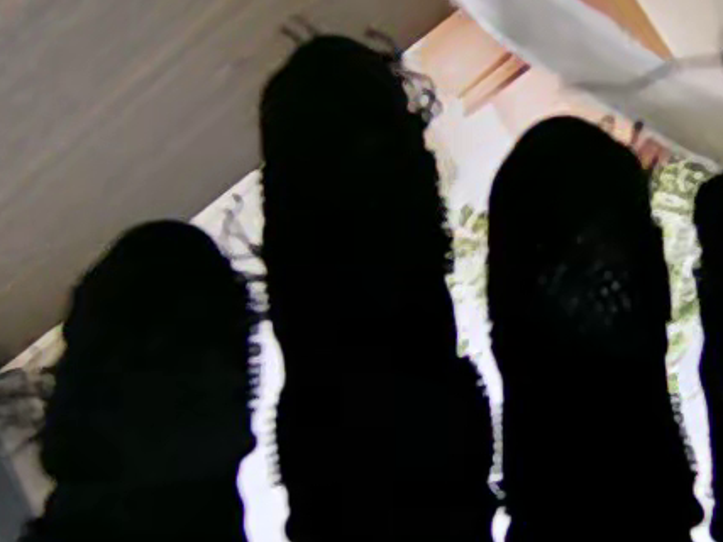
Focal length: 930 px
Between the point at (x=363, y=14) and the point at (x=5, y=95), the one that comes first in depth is the point at (x=5, y=95).
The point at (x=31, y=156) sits 349 mm from the camera.
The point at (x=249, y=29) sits 344 mm from the camera.
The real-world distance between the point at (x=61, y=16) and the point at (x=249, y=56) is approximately 120 mm.
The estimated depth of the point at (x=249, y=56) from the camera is 372 mm.
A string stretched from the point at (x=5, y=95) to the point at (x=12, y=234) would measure 143 mm.
